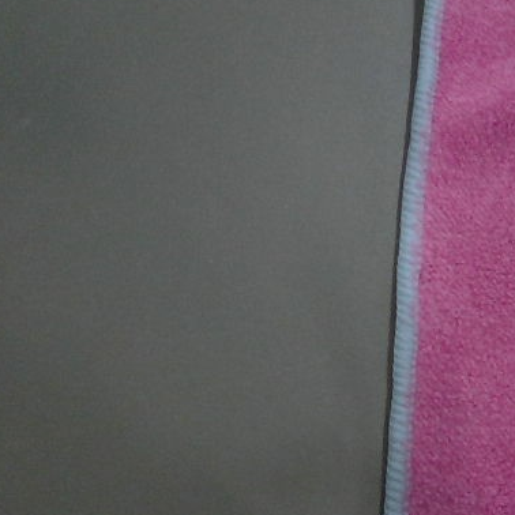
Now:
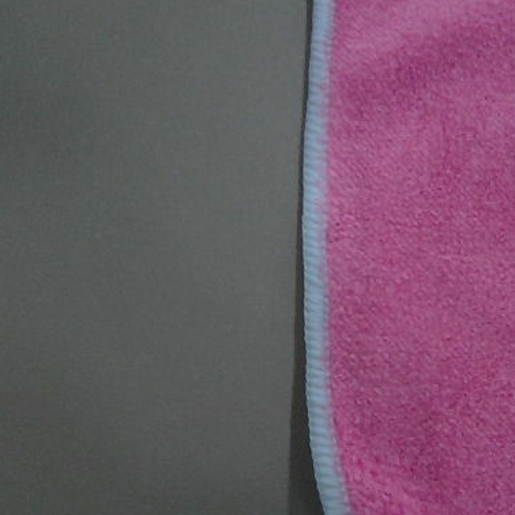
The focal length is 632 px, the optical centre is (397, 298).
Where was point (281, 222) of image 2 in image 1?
[378, 260]
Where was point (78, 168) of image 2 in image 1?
[196, 195]
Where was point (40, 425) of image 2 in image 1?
[145, 437]
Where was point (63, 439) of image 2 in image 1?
[166, 452]
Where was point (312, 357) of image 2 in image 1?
[398, 394]
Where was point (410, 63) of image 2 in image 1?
[507, 118]
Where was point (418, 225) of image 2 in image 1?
[505, 272]
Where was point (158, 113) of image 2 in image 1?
[272, 149]
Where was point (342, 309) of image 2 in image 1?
[430, 349]
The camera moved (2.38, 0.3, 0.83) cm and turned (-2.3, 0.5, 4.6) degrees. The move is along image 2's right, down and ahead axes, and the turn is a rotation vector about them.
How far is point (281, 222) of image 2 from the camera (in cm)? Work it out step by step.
In image 1: (378, 260)
Lens distortion: small
Corrected for the turn = (378, 260) rotated by (2.3, -0.5, -4.6) degrees = (368, 236)
Disparity in x = 368 - 281 = 87 px
Pixels from centre = 368 - 397 = -29 px
Depth = (focal length * move right - pixels from centre * move ahead) / disparity = (632 * 2.38 - (-29) * 0.83) / 87 = (1504.16 - (-24.07)) / 87 = 1528.23 / 87 = 17.6 cm
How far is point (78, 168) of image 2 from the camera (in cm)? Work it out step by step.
In image 1: (196, 195)
Lens distortion: small
Corrected for the turn = (196, 195) rotated by (2.3, -0.5, -4.6) degrees = (180, 185)
Disparity in x = 180 - 78 = 102 px
Pixels from centre = 180 - 397 = -217 px
Depth = (focal length * move right - pixels from centre * move ahead) / disparity = (632 * 2.38 - (-217) * 0.83) / 102 = (1504.16 - (-180.11)) / 102 = 1684.27 / 102 = 16.5 cm
